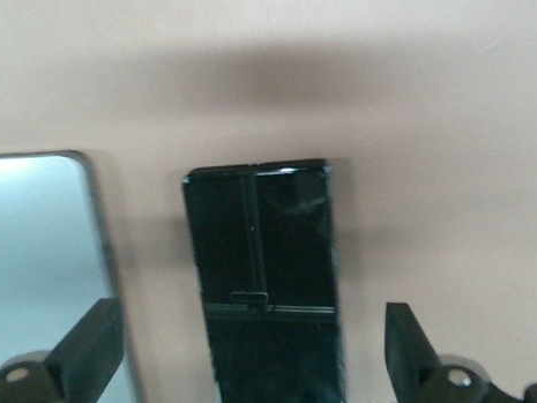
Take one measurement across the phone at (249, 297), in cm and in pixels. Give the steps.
True span ~ 7.2 cm
Edge pixels: (202, 301), (336, 291)
Span in the image = sqrt((336 - 202)**2 + (301 - 291)**2) = 134 px
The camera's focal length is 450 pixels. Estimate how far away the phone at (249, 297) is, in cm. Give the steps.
Distance from the camera = focal length * true span / span in the image = 450 * 7.2 / 134 = 24.2 cm
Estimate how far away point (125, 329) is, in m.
0.257
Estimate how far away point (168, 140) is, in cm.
22.5
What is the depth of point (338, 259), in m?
0.236
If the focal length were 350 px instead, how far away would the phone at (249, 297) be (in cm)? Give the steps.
Distance from the camera = focal length * true span / span in the image = 350 * 7.2 / 134 = 18.8 cm
